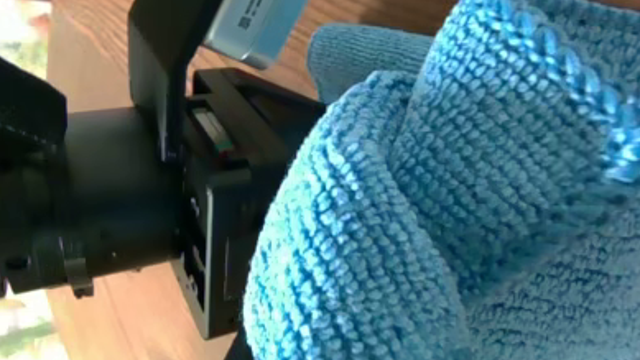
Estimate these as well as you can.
the spot at (x=18, y=178) camera distance: 14.6 cm.
depth reading for the spot at (x=68, y=260): 15.4 cm.
Distance (the spot at (x=227, y=311), the spot at (x=13, y=163)): 7.7 cm.
depth of the spot at (x=13, y=163): 14.7 cm.
d_depth(the spot at (x=13, y=303), the spot at (x=55, y=142)): 106.6 cm.
